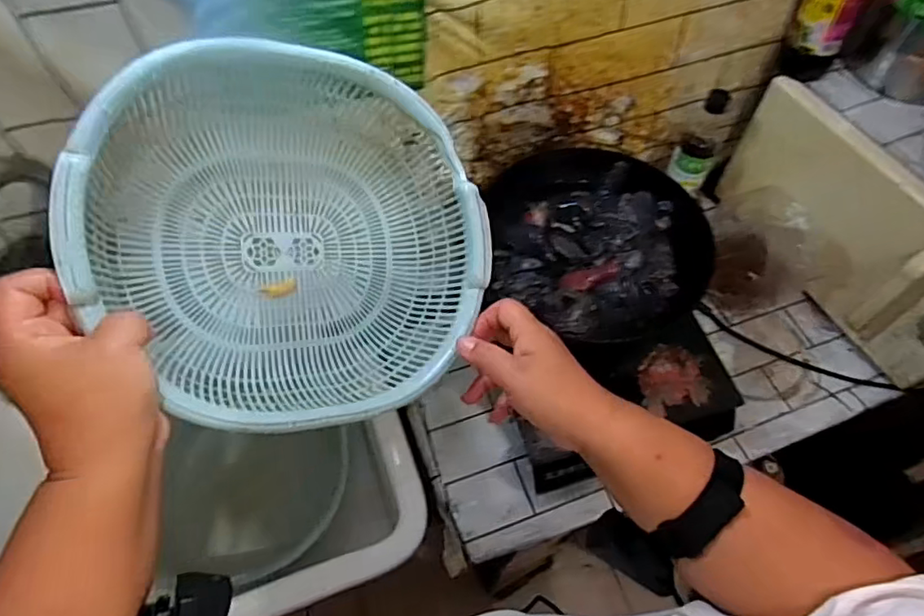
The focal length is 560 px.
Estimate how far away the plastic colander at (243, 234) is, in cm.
43.5
